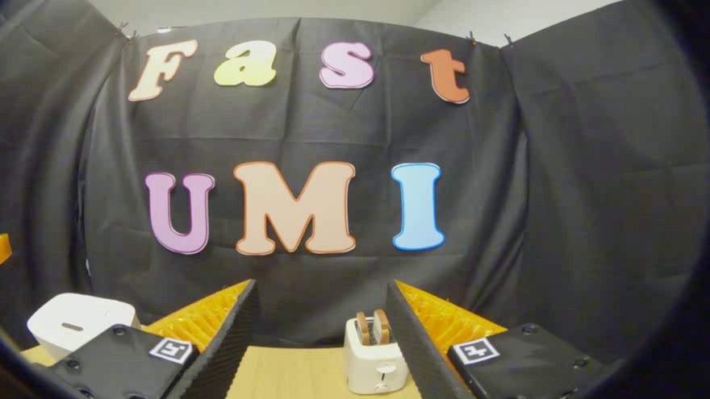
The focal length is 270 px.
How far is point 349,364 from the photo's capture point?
45.2 centimetres

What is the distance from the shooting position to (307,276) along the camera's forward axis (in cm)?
73.2

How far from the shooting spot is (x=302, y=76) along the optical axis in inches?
29.48

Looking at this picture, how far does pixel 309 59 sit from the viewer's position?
29.72 inches

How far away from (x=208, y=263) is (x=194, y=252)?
2.34 inches

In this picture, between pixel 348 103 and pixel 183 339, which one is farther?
pixel 348 103

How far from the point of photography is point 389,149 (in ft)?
2.539

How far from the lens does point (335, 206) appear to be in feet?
2.437

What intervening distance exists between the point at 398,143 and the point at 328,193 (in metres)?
0.277

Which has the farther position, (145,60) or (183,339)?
(145,60)

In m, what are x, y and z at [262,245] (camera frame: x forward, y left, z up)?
(0.709, 0.265, -0.156)

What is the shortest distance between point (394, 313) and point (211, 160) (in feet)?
2.470

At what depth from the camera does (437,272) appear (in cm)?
76.3

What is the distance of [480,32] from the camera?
1.043 meters

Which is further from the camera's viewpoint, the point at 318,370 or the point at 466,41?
the point at 466,41

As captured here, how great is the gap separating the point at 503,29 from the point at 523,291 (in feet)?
4.488

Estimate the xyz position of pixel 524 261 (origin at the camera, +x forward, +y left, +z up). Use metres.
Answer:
(0.753, -0.611, -0.262)

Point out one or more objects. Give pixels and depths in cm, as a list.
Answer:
- white toaster (375, 366): 39.2 cm
